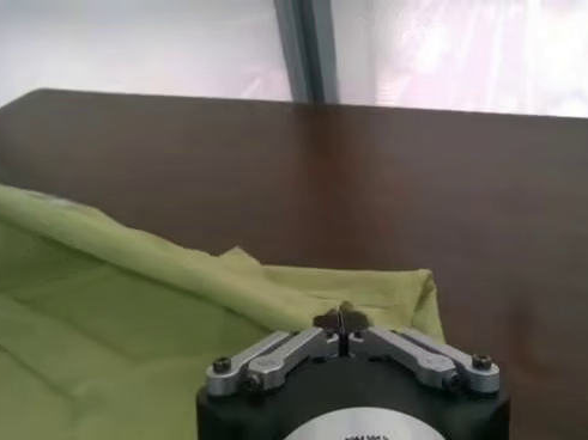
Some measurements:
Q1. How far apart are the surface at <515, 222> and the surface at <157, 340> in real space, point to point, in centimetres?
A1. About 31.9 centimetres.

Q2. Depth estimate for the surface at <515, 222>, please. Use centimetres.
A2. About 34.3 centimetres.

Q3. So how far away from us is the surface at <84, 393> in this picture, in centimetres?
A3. About 28.6 centimetres.

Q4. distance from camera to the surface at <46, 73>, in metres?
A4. About 0.969 metres.

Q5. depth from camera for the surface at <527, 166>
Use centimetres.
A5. About 39.7 centimetres.

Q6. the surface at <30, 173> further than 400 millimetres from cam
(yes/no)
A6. Yes.

